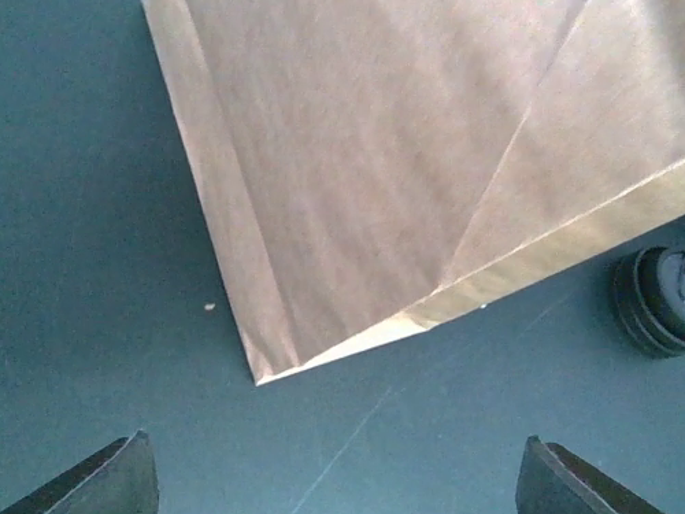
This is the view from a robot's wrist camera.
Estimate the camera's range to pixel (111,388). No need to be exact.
Maybe 11 in.
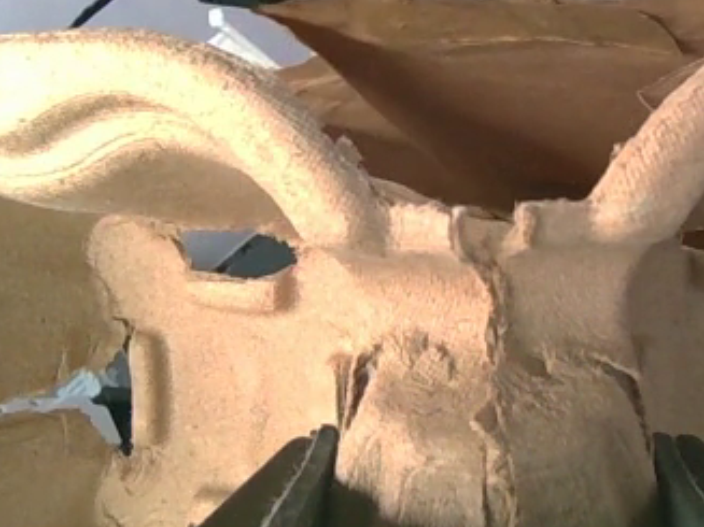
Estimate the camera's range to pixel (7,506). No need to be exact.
Maybe 6 in.
